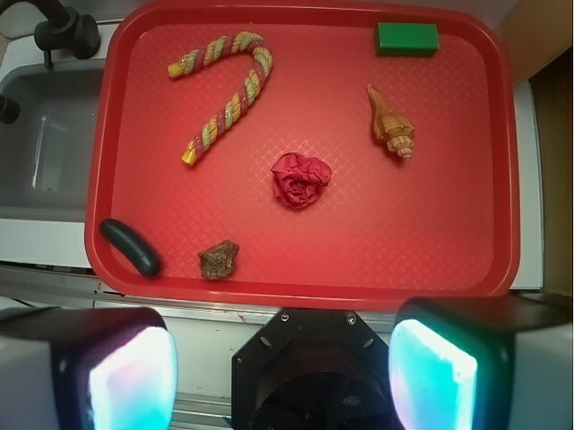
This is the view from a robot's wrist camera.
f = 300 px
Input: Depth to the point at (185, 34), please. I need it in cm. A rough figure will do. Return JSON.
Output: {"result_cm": 31}
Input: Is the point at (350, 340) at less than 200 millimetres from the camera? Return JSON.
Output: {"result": false}
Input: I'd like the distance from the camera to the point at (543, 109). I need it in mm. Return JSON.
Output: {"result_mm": 277}
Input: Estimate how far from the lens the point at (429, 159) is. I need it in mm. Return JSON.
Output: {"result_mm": 285}
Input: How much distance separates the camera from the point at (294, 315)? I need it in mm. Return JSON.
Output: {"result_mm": 263}
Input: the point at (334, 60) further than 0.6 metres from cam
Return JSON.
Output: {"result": false}
